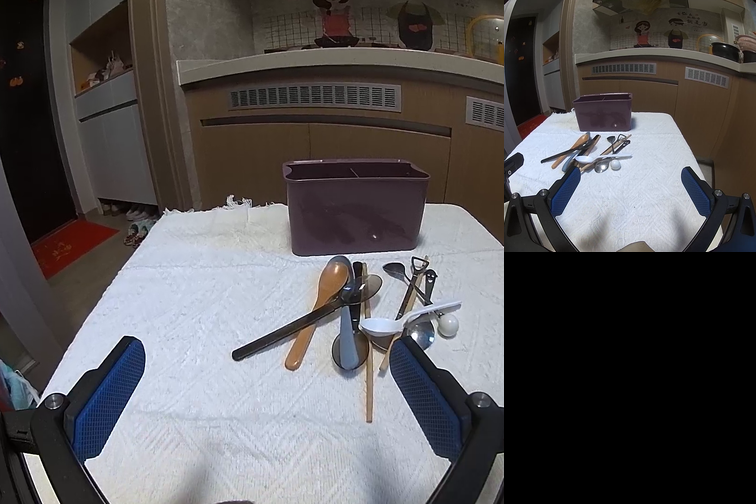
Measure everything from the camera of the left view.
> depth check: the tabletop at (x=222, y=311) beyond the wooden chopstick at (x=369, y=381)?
Yes
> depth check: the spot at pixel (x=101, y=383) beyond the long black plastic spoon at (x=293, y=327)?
No
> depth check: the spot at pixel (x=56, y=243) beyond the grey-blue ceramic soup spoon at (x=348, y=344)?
Yes
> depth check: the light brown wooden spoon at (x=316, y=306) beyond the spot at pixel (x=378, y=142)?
No
